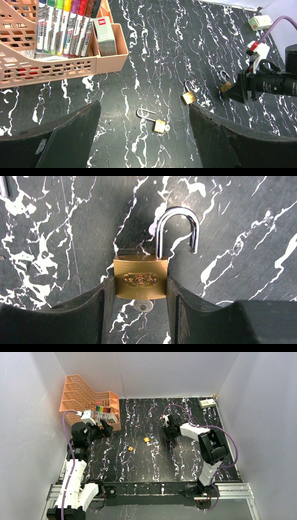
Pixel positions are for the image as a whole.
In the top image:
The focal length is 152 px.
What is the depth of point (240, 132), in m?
0.07
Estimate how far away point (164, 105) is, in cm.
42.1
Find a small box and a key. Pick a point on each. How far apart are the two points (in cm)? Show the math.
Small box: pixel (105, 35), depth: about 28.4 cm
Key: pixel (167, 128), depth: about 40.1 cm
Offset across the image: about 24.8 cm
Depth offset = 40.1 - 28.4 = 11.7 cm
Straight-line distance = sqrt(offset across the image^2 + depth offset^2) = sqrt(24.8^2 + 11.7^2) = 27.4 cm
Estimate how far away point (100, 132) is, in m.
0.35
